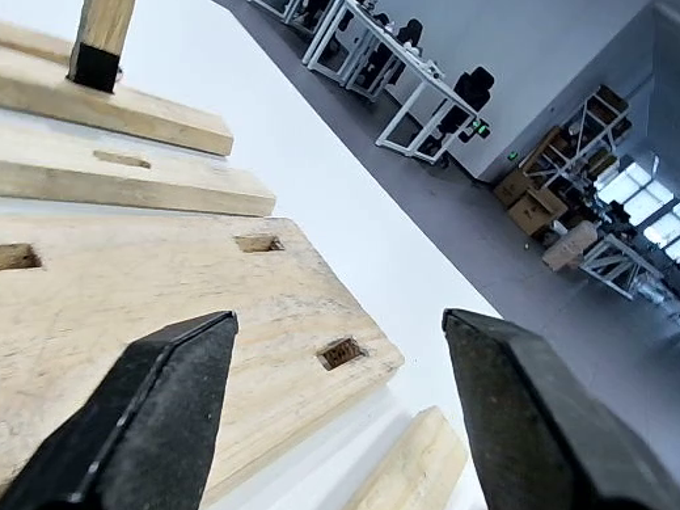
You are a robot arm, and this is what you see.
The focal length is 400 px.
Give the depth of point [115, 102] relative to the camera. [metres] Approximately 0.272 metres
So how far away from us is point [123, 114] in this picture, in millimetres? Approximately 274 millimetres
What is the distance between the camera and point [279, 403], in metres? Approximately 0.173 metres
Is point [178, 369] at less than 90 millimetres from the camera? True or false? True
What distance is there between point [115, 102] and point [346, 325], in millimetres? Approximately 207 millimetres
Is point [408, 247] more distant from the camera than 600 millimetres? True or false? False
